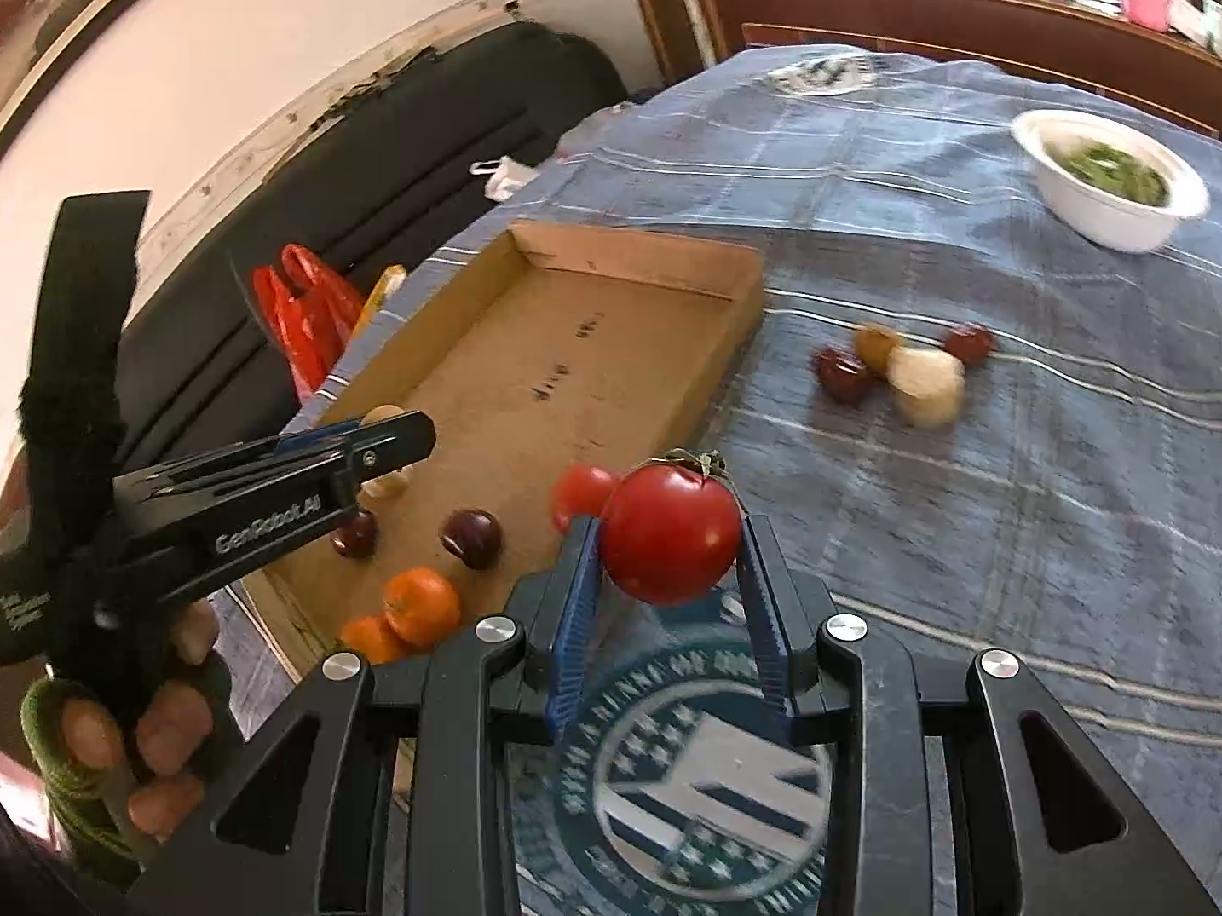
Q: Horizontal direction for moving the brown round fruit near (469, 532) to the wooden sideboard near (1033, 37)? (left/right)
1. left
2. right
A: 2. right
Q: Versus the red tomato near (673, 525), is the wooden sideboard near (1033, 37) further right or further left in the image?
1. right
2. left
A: 1. right
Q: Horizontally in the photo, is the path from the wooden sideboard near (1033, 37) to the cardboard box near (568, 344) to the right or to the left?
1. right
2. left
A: 2. left
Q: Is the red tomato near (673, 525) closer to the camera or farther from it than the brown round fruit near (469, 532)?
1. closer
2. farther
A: 1. closer
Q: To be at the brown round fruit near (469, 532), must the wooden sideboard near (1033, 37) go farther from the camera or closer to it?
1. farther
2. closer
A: 2. closer
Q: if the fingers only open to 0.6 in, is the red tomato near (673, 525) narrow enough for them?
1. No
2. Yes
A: 1. No
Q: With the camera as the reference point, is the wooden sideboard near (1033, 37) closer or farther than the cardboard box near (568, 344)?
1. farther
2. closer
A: 1. farther
